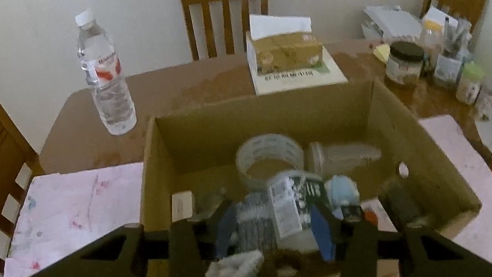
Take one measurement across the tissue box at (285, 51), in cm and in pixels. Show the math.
Physical span: about 7.1 cm
Opposite edges: (283, 33), (288, 70)
Span in pixels = sqrt((288 - 283)^2 + (70 - 33)^2) = 37 px
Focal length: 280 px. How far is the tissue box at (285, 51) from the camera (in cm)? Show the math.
Depth = focal length * physical span / span in pixels = 280 * 7.1 / 37 = 53.7 cm
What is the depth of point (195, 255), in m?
0.08
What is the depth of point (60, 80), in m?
1.16
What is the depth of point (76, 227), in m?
0.30
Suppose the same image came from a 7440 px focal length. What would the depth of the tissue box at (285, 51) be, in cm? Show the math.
Depth = focal length * physical span / span in pixels = 7440 * 7.1 / 37 = 1427.7 cm
